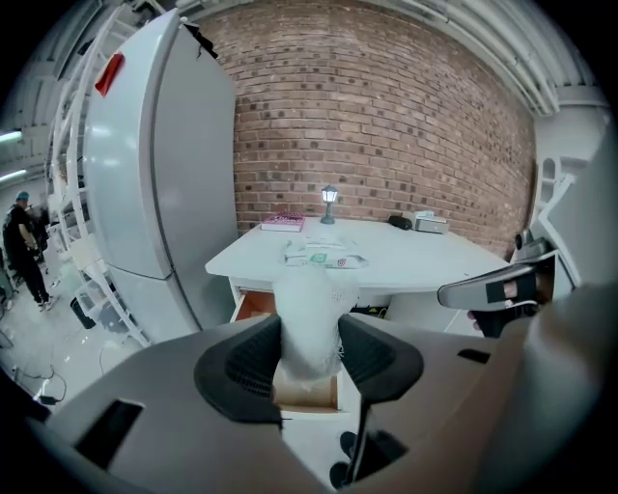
Please identify which of the spot at pixel (x=284, y=310) and the open drawer at (x=253, y=308) is nearest the camera.
Answer:
spot at pixel (x=284, y=310)
Quick one: depth of the spot at pixel (x=182, y=250)? [metres] Digits only.
Answer:
0.396
what depth is the spot at pixel (x=288, y=149) at
[metres] Digits only.
Answer:
0.703
How far back from the lens is the spot at pixel (x=324, y=235)? [metres] Digits only.
Answer:
0.543
Distance of the spot at pixel (x=393, y=204) from the lens? [metres] Digits only.
Answer:
0.802
Tell me the distance from the viewpoint to the spot at pixel (x=379, y=116). [metres] Digits only.
Answer:
0.612
Find the depth of the spot at pixel (x=300, y=201). [metres] Digits only.
Answer:
0.812
